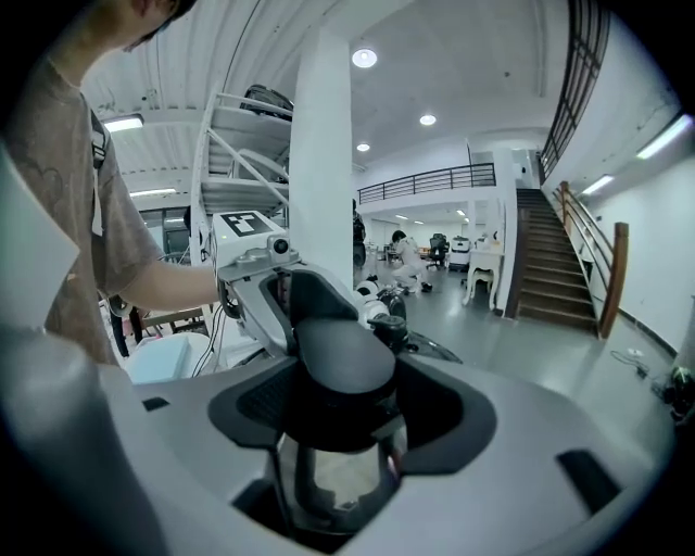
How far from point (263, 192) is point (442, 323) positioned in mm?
2008

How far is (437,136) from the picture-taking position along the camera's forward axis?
4567 mm

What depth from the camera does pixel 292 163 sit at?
2.347ft

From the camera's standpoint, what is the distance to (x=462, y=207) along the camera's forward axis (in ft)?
16.64

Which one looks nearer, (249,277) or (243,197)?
(249,277)

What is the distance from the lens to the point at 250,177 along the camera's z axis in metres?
0.74

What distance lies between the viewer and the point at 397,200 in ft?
20.43

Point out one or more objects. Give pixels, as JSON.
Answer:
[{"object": "handle", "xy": [342, 359]}]

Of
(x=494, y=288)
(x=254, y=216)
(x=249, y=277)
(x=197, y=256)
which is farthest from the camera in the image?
(x=494, y=288)

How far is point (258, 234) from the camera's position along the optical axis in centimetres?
16.8

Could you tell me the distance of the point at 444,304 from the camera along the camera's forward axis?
210.5cm

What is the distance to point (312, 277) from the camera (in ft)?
0.60

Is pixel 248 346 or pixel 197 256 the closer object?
pixel 197 256

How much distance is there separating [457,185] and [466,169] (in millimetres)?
646

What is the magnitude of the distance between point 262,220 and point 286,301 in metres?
0.11

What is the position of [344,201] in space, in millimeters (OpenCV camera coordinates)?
(-14, -365, 767)

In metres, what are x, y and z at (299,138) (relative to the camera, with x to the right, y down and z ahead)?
(-0.241, -0.681, 0.655)

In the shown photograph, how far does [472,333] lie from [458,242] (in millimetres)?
3983
